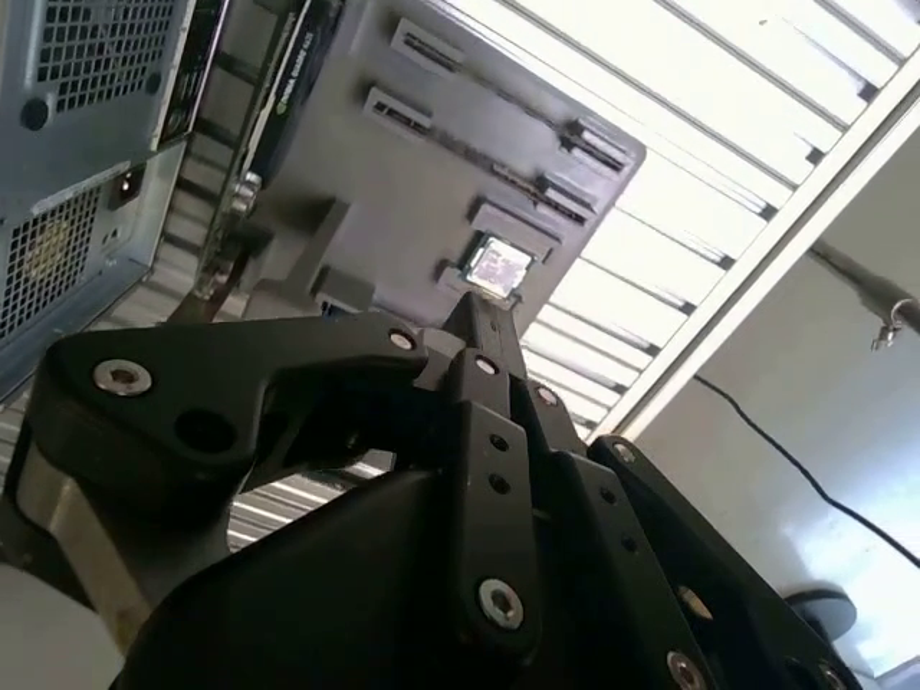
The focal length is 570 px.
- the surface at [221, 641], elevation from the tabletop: 318 mm
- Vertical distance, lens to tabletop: 348 mm
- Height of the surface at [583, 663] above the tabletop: 311 mm
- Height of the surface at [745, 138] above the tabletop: 0 mm
